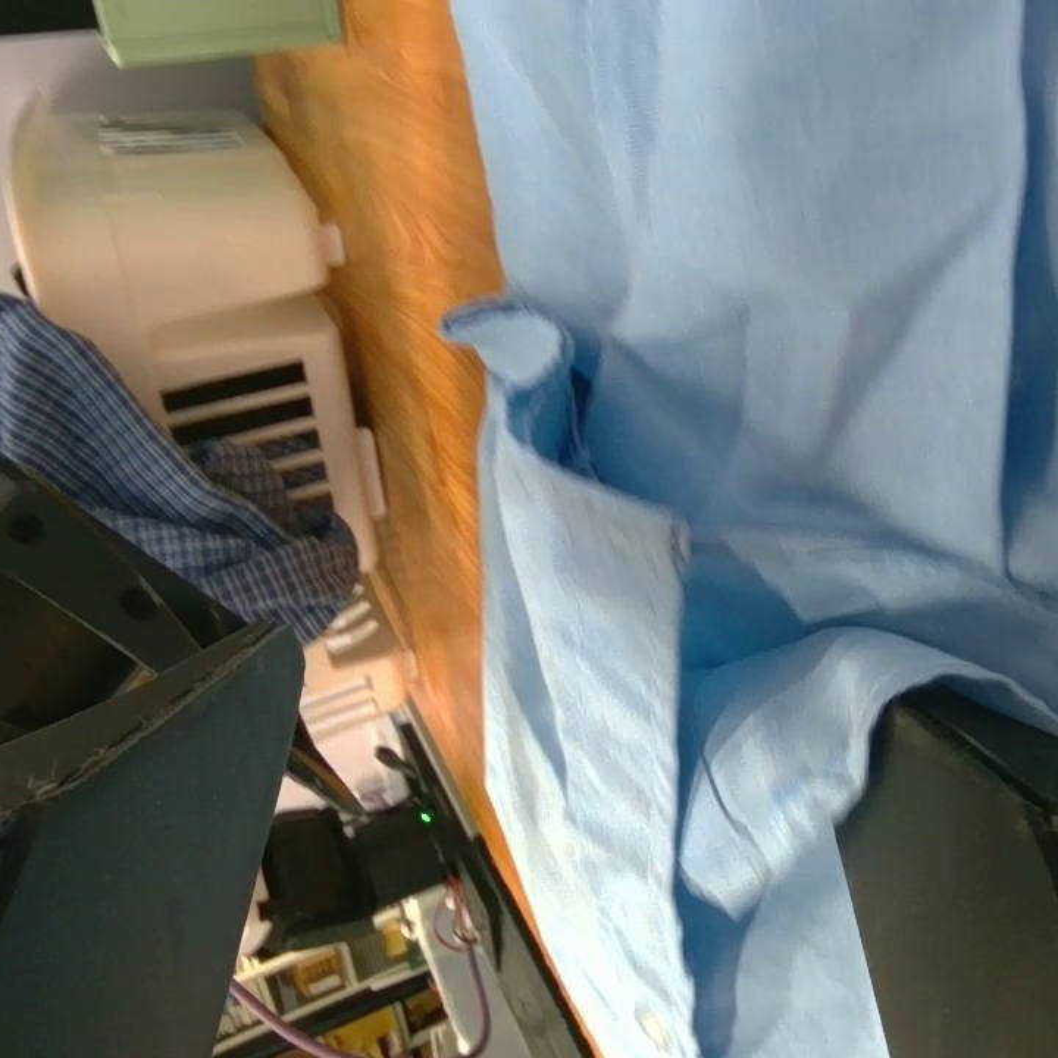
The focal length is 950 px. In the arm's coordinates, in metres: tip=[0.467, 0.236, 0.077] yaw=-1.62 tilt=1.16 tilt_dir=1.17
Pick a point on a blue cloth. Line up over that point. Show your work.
Blue cloth: pixel (38, 409)
Going straight down, the gripper lands at: (588, 622)
Error right in the image ≈ -0.330 m
Error up in the image ≈ -0.080 m (measured parallel to the ground, though from here the point appears above the landing spot)
Image right, in the arm's axes = (cos(yaw), sin(yaw)) = (cos(-1.62), sin(-1.62)) = (-0.049, -0.999)
Image up, in the arm's axes = (-sin(yaw), cos(yaw)) = (0.999, -0.049)
Move = error right × image right + error up × image up = -0.330 × (-0.049, -0.999) + (-0.080) × (0.999, -0.049) = (-0.064, 0.334) m
New position = tip + move = (0.467, 0.236) + (-0.064, 0.334) = (0.403, 0.570) m
Length of the move = √((-0.064)² + 0.334²) = 0.340 m
Already lined up (within 0.02 m)? 0.340 ≥ 0.02, so no
